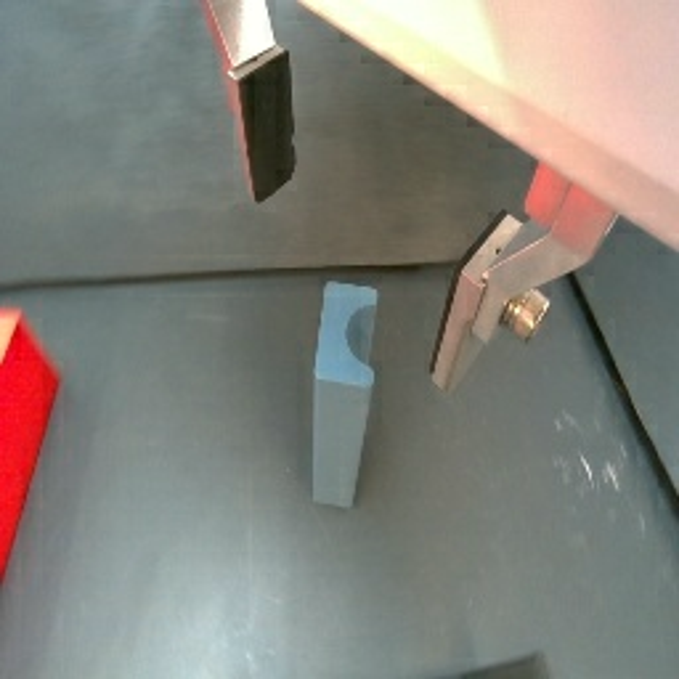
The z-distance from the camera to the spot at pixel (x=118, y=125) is twenty-eight centimetres.
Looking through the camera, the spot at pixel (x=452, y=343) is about thirteen centimetres away.
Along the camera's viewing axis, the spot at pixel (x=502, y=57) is eight centimetres out.
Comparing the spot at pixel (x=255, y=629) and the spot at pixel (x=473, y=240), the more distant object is the spot at pixel (x=473, y=240).
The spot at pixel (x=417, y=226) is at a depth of thirty-one centimetres.
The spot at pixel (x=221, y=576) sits twenty-two centimetres from the camera.
